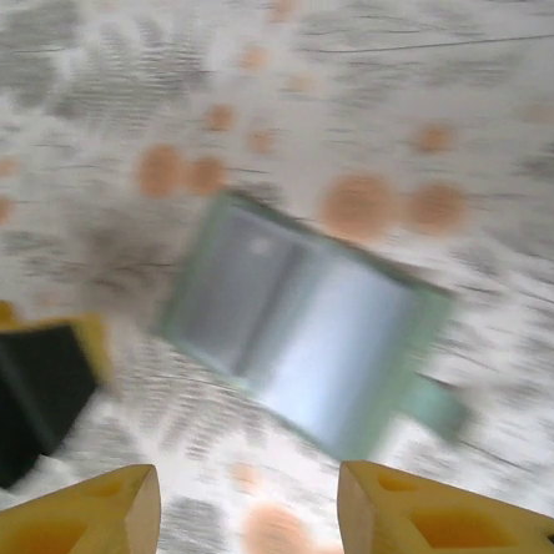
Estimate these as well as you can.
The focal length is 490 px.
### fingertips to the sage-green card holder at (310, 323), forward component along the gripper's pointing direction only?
6.9in along the approach axis.

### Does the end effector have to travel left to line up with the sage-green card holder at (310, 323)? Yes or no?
No

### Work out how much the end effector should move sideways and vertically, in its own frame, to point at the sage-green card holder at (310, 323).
Move 1.5in right and 2.3in down.

